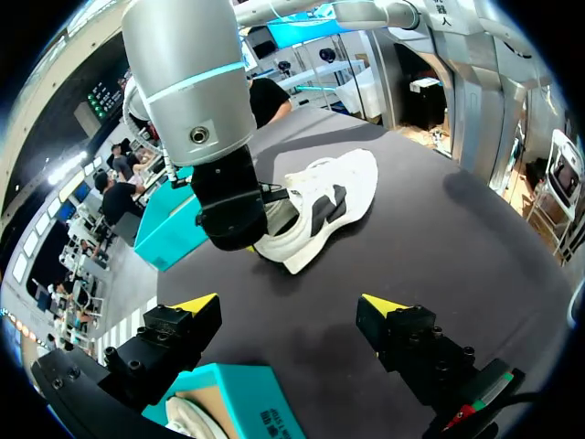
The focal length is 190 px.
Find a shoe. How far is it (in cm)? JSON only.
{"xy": [332, 192], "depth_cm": 31.2}
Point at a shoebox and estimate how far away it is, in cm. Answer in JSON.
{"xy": [169, 235], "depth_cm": 49.2}
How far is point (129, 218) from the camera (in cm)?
138.9
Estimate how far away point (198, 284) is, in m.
0.460
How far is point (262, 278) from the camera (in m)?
0.402
